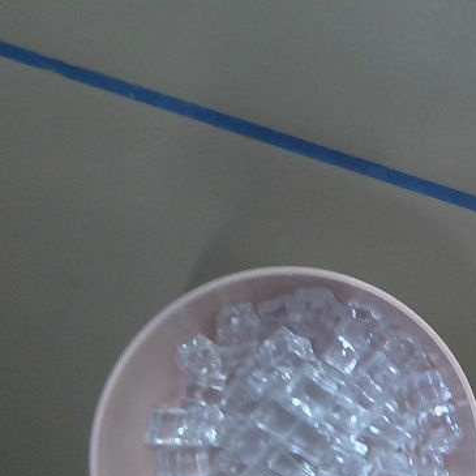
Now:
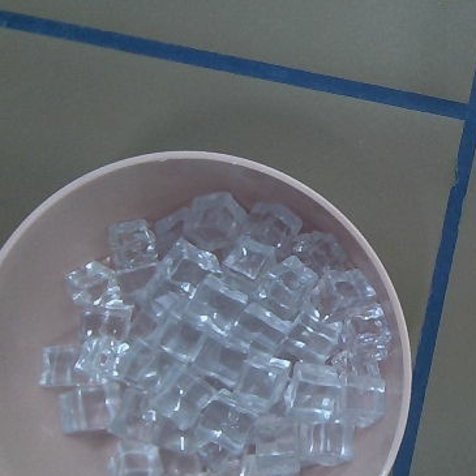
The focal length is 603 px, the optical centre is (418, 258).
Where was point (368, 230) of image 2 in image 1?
[440, 321]
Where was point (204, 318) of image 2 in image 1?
[297, 402]
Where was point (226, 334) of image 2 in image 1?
[315, 417]
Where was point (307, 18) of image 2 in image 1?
[408, 123]
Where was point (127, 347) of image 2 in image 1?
[222, 416]
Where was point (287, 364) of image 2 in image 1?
[365, 449]
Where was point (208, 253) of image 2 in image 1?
[303, 340]
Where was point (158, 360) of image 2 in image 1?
[251, 433]
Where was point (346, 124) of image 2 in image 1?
[432, 224]
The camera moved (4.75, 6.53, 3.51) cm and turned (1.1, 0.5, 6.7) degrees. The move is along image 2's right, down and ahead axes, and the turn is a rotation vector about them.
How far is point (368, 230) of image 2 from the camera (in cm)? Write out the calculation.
Match in image 1: (440, 321)
Lens distortion: small
Corrected for the turn = (440, 321) rotated by (-1.1, -0.5, -6.7) degrees = (443, 330)
Shift in y = 330 − 230 = 100 px
Pixels from centre = 330 − 258 = 72 px
Depth = (focal length × move down − pixels from centre × move ahead) / shift = (603 × 6.53 − 72 × 3.51) / 100 = (3937.59 − 252.72) / 100 = 3684.87 / 100 = 36.8 cm
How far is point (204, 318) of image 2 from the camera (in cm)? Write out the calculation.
Match in image 1: (297, 402)
Lens distortion: small
Corrected for the turn = (297, 402) rotated by (-1.1, -0.5, -6.7) degrees = (309, 428)
Shift in y = 428 − 318 = 110 px
Pixels from centre = 428 − 258 = 170 px
Depth = (focal length × move down − pixels from centre × move ahead) / shift = (603 × 6.53 − 170 × 3.51) / 110 = (3937.59 − 596.7) / 110 = 3340.89 / 110 = 30.4 cm
